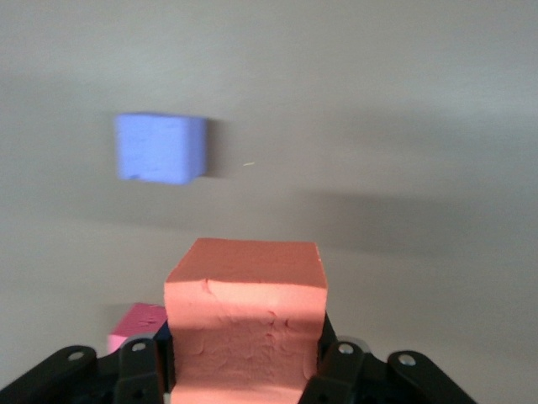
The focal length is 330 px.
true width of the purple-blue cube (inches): 2.3
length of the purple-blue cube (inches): 3.3
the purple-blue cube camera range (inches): 11.2
